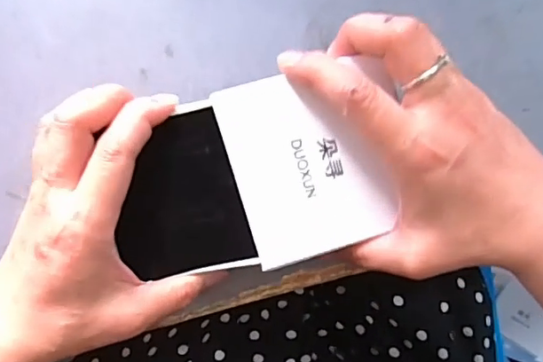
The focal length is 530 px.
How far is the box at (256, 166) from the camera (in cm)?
27.6
